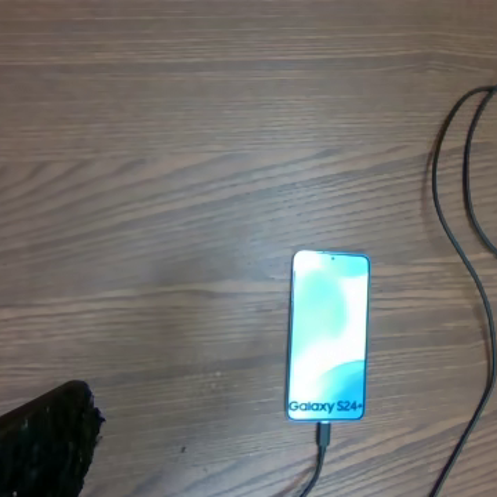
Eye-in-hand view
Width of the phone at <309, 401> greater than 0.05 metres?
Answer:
yep
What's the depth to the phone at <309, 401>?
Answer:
0.420 metres
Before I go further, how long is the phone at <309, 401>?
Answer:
0.157 metres
